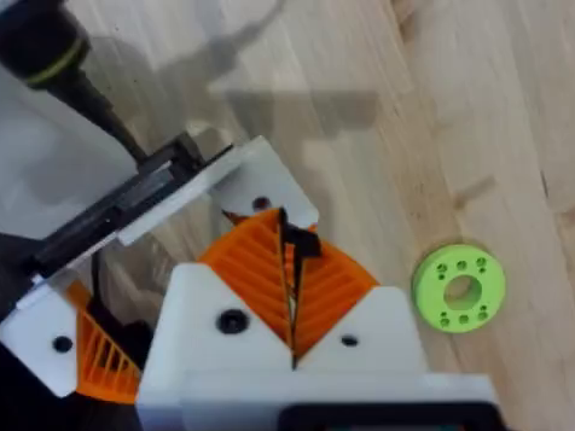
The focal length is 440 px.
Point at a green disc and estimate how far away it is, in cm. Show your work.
Location: (457, 313)
Edge pixels: (413, 289), (504, 289)
Apparent span = 504 - 413 = 91 px
Physical span ≈ 8.9 cm
Distance = focal length × physical span / apparent span = 440 × 8.9 / 91 = 43.0 cm
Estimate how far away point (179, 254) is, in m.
0.415
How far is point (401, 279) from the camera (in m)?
0.437
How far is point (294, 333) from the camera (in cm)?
15.0
